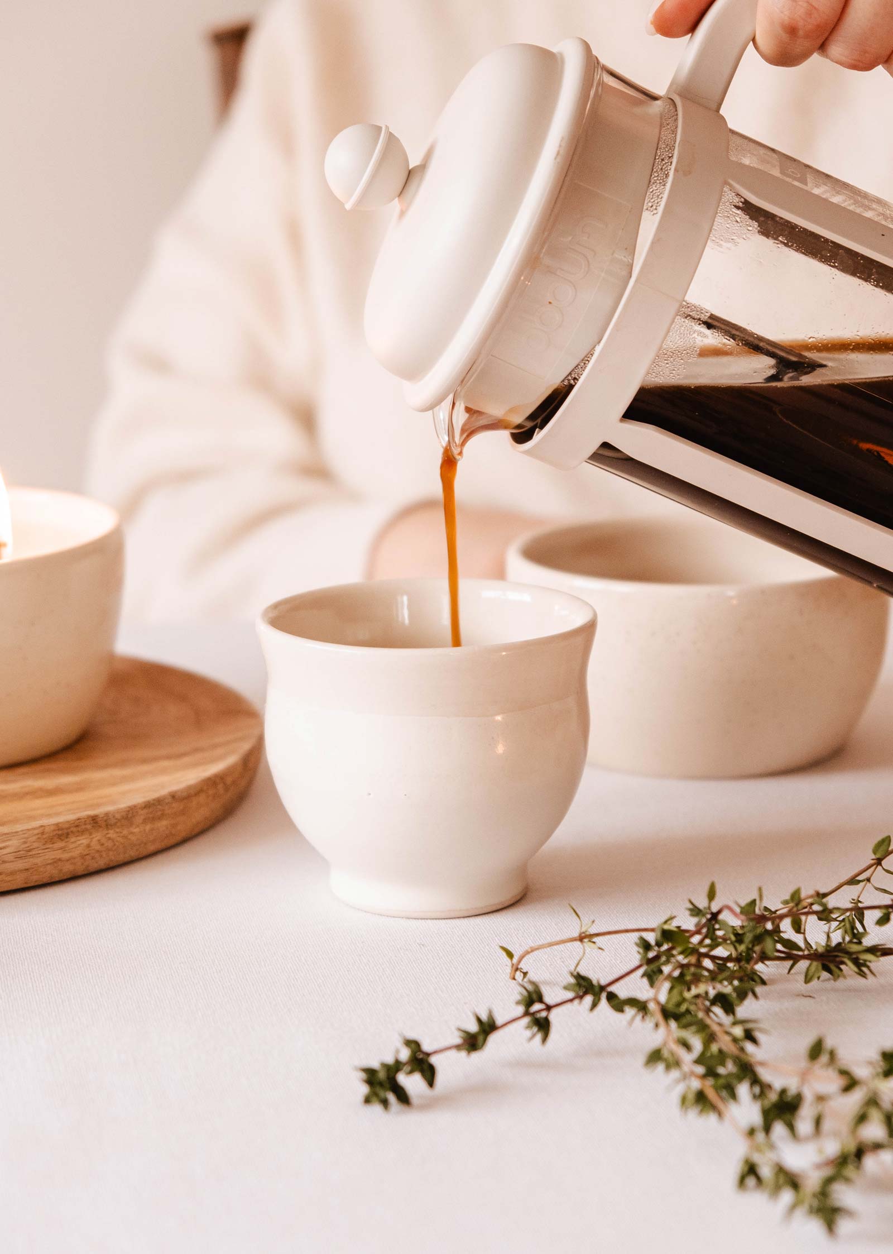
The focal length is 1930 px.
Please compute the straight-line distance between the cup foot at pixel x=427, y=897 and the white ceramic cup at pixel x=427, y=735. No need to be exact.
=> around 2 inches
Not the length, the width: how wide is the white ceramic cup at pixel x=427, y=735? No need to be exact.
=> around 3 inches
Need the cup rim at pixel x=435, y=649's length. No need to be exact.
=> around 4 inches
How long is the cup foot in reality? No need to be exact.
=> around 2 inches
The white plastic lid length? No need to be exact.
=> around 4 inches
